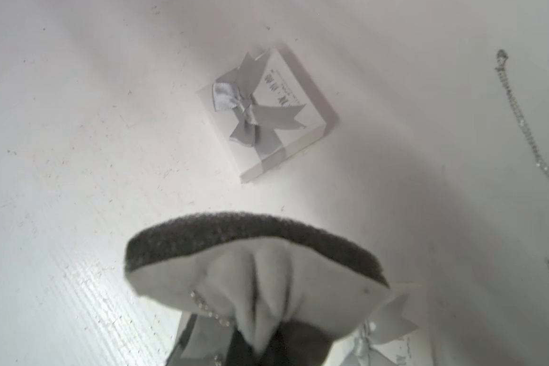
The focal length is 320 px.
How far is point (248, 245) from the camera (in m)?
0.074
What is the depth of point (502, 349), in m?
0.216
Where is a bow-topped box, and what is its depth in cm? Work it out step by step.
Position in the image: (264, 115)
Opposite edges: (219, 135), (300, 85)
Size in pixels = √((300 - 219)² + (135 - 85)²) = 95 px
Physical size ≈ 7.1 cm
Distance from the camera = focal length × physical size / size in pixels = 320 × 7.1 / 95 = 23.9 cm
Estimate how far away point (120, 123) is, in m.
0.287
